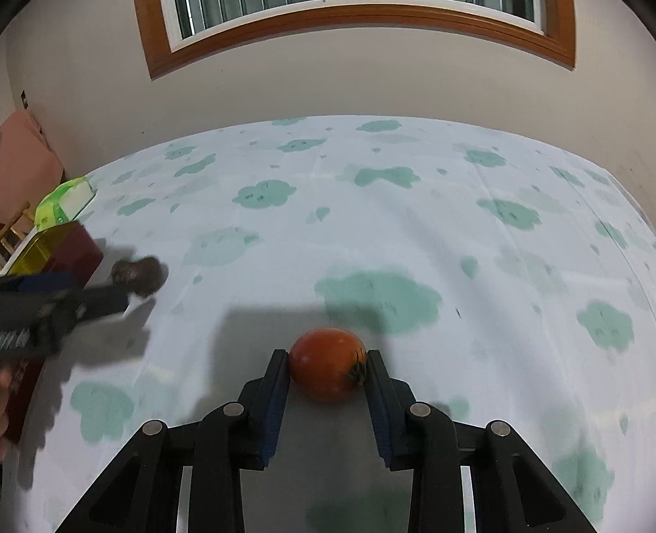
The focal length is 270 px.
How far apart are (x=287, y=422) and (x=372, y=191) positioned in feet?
0.63

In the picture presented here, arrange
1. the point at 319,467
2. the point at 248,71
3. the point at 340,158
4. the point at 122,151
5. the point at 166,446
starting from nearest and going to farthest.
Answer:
the point at 166,446 → the point at 319,467 → the point at 340,158 → the point at 248,71 → the point at 122,151

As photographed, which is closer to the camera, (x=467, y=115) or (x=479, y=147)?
(x=479, y=147)

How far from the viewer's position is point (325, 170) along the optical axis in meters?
0.27

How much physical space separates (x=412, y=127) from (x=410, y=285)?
0.31 meters

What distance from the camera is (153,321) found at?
0.16m

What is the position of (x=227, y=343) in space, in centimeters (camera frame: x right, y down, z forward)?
(-5.6, 4.2, 14.1)

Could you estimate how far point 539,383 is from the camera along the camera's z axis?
102mm

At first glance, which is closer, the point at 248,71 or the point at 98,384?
the point at 98,384

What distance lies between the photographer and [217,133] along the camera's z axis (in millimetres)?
439

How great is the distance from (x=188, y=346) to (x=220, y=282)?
5.0 centimetres

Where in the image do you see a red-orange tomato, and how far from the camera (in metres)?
[327,364], 0.100 metres

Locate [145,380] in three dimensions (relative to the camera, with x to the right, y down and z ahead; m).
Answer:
(-0.109, 0.066, 0.126)

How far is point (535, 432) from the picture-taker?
0.09 meters

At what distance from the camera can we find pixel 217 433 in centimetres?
6.1

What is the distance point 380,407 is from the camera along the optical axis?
3.08 inches

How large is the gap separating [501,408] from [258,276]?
16.0 cm

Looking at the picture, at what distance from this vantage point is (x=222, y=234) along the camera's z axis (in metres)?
0.21
